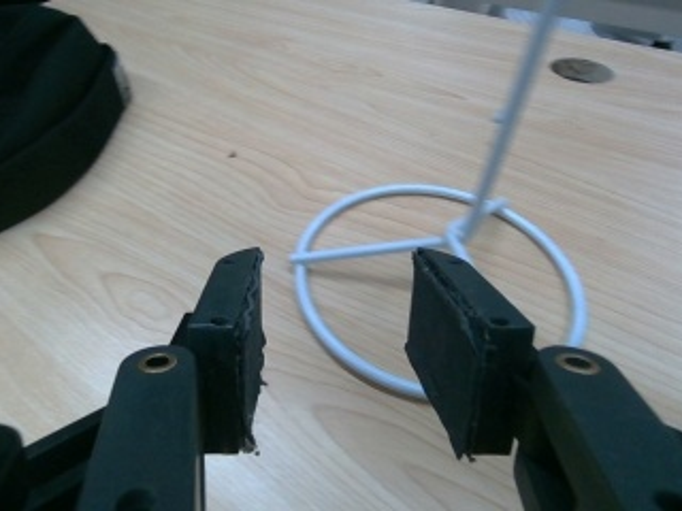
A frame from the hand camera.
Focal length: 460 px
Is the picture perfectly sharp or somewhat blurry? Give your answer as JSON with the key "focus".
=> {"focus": "somewhat blurry"}
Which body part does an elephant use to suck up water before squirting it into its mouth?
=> Its trunk
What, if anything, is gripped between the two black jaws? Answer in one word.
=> Nothing
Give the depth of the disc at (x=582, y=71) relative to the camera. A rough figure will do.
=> 0.40 metres
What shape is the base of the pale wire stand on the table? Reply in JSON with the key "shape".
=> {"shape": "circle"}
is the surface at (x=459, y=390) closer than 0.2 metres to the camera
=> Yes
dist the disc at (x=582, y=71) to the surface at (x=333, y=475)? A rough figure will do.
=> 0.39 metres
